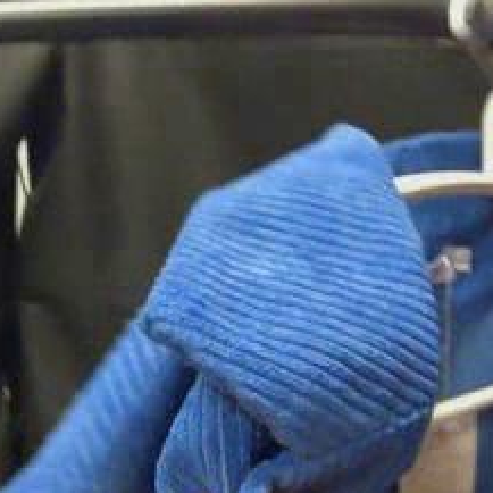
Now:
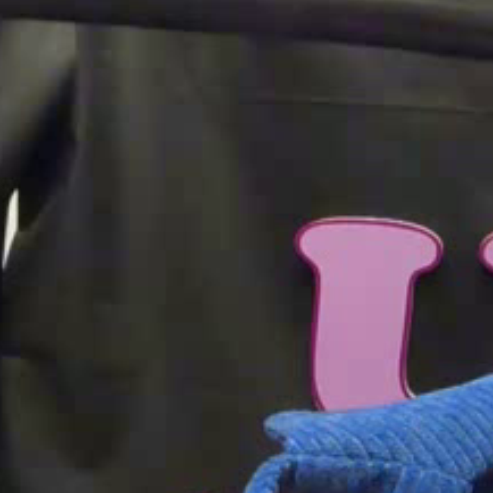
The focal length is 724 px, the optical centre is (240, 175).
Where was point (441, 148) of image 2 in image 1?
[393, 89]
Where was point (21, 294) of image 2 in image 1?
[34, 246]
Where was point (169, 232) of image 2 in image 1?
[155, 183]
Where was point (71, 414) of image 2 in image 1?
[86, 352]
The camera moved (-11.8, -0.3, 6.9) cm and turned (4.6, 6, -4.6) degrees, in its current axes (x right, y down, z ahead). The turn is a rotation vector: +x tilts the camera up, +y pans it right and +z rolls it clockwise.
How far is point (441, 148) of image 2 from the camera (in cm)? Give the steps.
In image 1: (393, 89)
Lens distortion: too large to triangulate
Estimated depth ~ 70.9 cm
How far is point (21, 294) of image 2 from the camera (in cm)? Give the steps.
In image 1: (34, 246)
Lens distortion: too large to triangulate
Estimated depth ~ 80.3 cm
